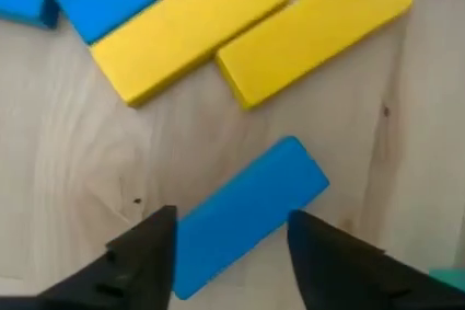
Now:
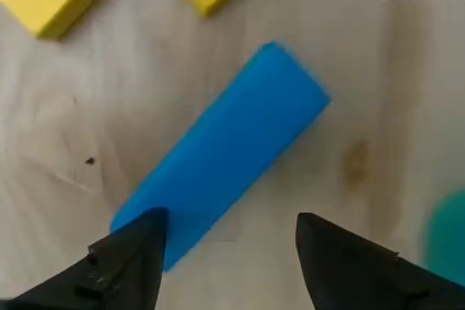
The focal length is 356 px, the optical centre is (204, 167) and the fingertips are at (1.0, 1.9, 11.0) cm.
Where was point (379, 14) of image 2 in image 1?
[371, 129]
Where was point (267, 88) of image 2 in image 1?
[285, 168]
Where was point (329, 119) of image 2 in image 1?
[327, 199]
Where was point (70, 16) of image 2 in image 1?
[150, 93]
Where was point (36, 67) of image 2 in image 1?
[115, 122]
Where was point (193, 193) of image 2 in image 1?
[217, 238]
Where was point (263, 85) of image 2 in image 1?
[282, 166]
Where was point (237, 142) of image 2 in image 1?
[257, 205]
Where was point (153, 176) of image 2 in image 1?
[187, 221]
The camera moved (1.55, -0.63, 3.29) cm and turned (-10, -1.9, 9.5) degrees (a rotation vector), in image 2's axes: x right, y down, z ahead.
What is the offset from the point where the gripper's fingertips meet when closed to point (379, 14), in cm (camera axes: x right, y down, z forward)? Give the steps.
In image 1: (371, 129)
Lens distortion: small
Corrected for the turn = (371, 129) rotated by (10, 1.9, -9.5) degrees = (379, 33)
Shift in y = 33 - 14 = 19 px
Pixels from centre = 33 - 167 = -134 px
Depth = (focal length * move down - pixels from centre * move ahead) / shift = (356 * (-0.63) - (-134) * 3.29) / 19 = (-224.28 - (-440.86)) / 19 = 216.58 / 19 = 11.4 cm
Right of the camera = (x - centre x) * depth / focal length = (379 - 204) * 11.4 / 356 = 5.6 cm
Down from the camera = (y - centre y) * depth / focal length = (14 - 167) * 11.4 / 356 = -4.9 cm
From the fingertips = (right, down, depth) - fingertips = (5.6, -4.9, 11.4) - (1.0, 1.9, 11.0) = (4.6, -6.8, 0.4) cm
Would the fingertips close on that exact spot? no
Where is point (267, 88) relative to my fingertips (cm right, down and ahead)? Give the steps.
In image 1: (285, 168)
Lens distortion: small
Corrected for the turn = (285, 168) rotated by (10, 1.9, -9.5) degrees = (293, 90)
Shift in x = 293 - 267 = 26 px
Pixels from centre = 293 - 204 = 89 px
Depth = (focal length * move right - pixels from centre * move ahead) / shift = (356 * 1.55 - 89 * 3.29) / 26 = (551.8 - 292.81) / 26 = 258.99 / 26 = 10.0 cm
Right of the camera = (x - centre x) * depth / focal length = (267 - 204) * 10.0 / 356 = 1.8 cm
Down from the camera = (y - centre y) * depth / focal length = (88 - 167) * 10.0 / 356 = -2.2 cm
From the fingertips = (right, down, depth) - fingertips = (1.8, -2.2, 10.0) - (1.0, 1.9, 11.0) = (0.8, -4.1, -1.0) cm
Would the fingertips close on that exact spot? no
